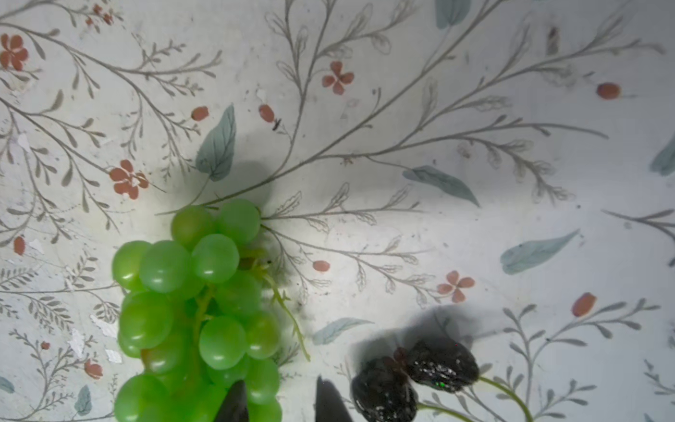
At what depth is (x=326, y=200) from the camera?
0.492 feet

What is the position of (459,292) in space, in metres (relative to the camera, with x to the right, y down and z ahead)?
(0.055, 0.036, 0.162)

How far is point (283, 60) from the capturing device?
13.5 cm

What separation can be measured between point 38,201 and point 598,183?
0.26m

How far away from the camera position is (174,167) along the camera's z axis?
144 millimetres

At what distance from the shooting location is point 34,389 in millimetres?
175

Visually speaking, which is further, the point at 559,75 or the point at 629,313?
the point at 629,313

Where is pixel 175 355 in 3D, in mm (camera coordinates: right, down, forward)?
(-60, 50, 111)

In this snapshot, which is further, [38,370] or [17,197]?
[38,370]

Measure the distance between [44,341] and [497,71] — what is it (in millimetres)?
269

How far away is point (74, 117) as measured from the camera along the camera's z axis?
137mm

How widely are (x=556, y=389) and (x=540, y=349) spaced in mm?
23

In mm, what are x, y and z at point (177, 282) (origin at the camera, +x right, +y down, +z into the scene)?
(-57, 24, 106)

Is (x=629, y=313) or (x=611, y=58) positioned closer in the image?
(x=611, y=58)

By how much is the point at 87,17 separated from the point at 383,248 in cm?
16.5

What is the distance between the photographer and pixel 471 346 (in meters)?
0.17

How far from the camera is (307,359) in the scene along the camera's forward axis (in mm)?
170

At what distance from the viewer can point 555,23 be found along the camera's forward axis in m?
0.14

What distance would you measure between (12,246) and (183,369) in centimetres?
13.3

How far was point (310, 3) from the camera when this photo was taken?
0.13 meters

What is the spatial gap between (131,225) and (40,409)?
146 mm
